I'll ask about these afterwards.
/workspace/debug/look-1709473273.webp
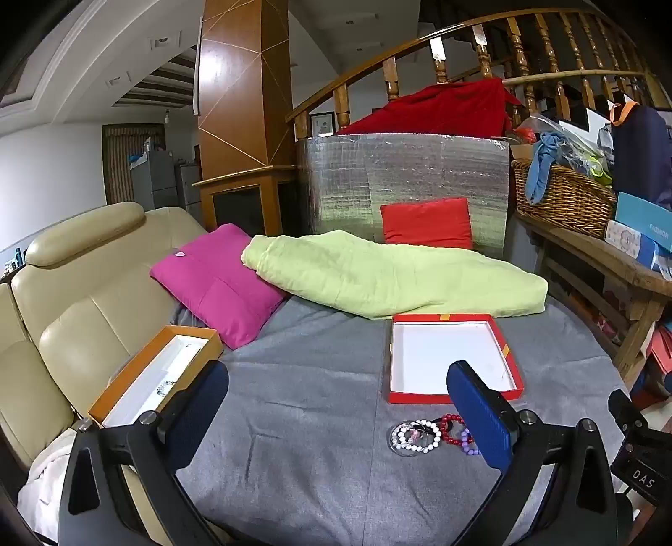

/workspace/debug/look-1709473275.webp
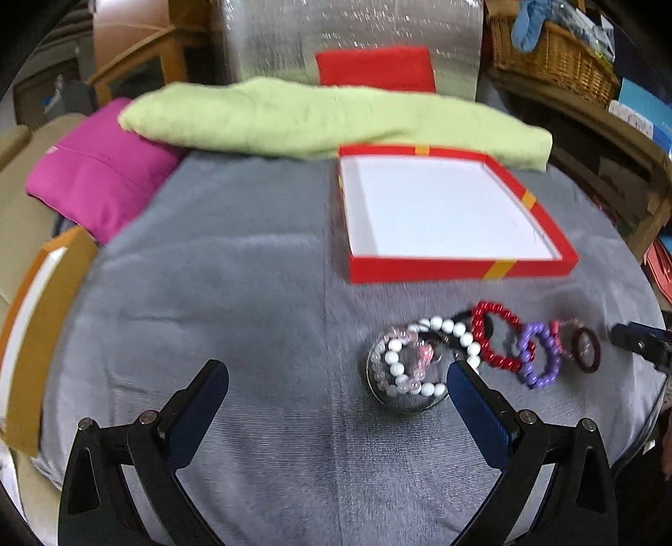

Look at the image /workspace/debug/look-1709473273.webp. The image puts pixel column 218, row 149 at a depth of ninety-nine centimetres.
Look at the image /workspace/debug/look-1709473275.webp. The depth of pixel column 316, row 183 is thirty-five centimetres.
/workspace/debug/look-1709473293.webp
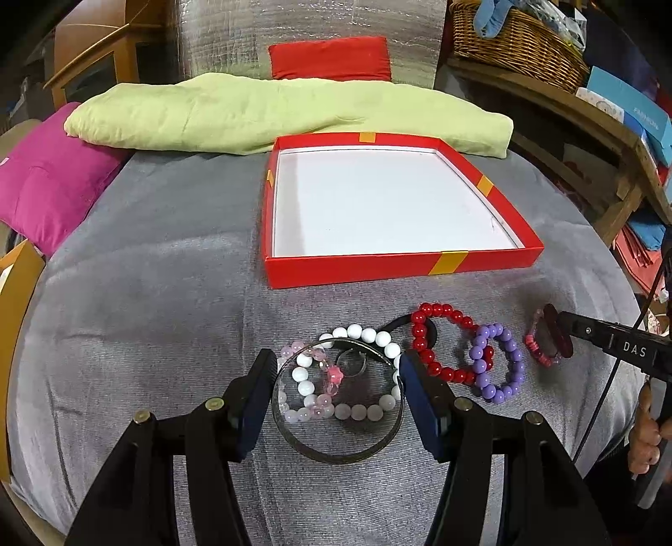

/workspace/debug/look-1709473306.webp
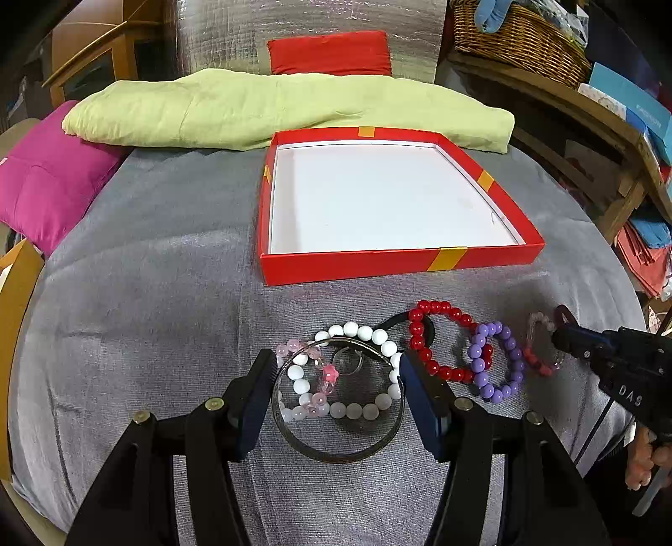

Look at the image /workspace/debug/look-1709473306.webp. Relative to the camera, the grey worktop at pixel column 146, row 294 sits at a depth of eighteen centimetres.
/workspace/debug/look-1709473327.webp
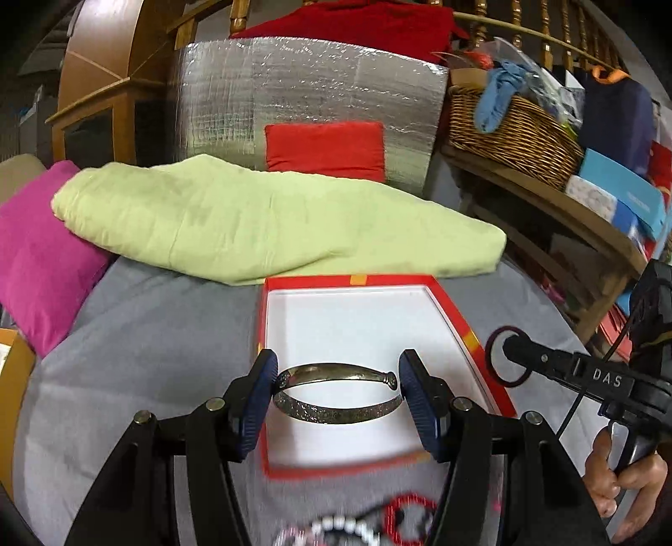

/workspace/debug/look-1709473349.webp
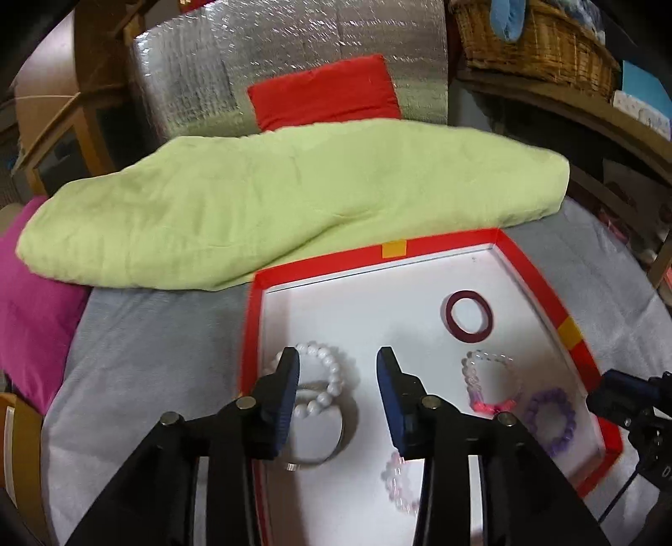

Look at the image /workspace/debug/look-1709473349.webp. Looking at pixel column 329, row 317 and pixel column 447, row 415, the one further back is pixel column 329, row 317.
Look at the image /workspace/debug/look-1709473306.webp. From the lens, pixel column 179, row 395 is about fourteen centimetres away.
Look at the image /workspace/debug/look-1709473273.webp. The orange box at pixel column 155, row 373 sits forty-nine centimetres from the camera.
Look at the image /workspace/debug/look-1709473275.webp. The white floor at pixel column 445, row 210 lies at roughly twenty-eight centimetres from the camera.
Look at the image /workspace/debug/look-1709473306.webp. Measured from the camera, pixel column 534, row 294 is nineteen centimetres away.
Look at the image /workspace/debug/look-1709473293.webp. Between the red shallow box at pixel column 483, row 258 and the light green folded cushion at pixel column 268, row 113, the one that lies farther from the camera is the light green folded cushion.
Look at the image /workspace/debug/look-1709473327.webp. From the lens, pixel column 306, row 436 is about twenty-two centimetres away.
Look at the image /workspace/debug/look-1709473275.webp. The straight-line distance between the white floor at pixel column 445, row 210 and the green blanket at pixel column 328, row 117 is twenty-six centimetres.
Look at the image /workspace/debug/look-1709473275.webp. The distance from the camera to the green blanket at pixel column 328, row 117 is thirty-seven centimetres.
